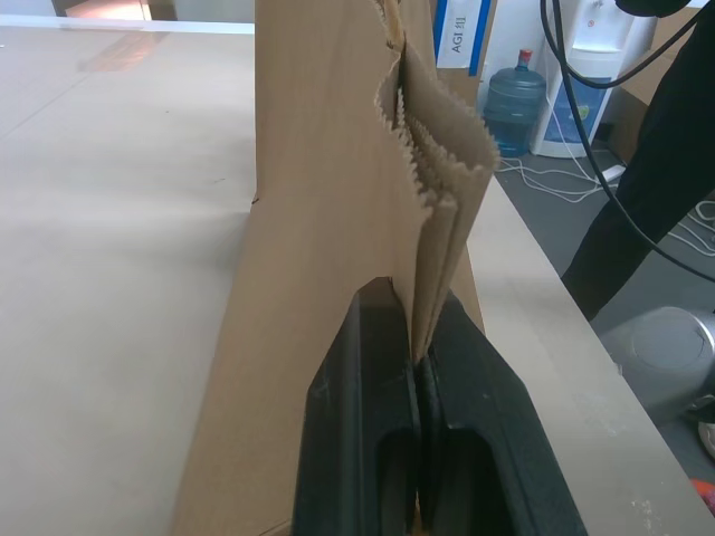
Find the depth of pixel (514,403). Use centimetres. 6.1 cm
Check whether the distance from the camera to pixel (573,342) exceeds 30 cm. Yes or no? no
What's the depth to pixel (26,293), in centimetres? 21.4 cm
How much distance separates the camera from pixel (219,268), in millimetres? 235 mm
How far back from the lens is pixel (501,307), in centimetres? 22.5 cm
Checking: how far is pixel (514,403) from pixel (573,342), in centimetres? 16.7 cm
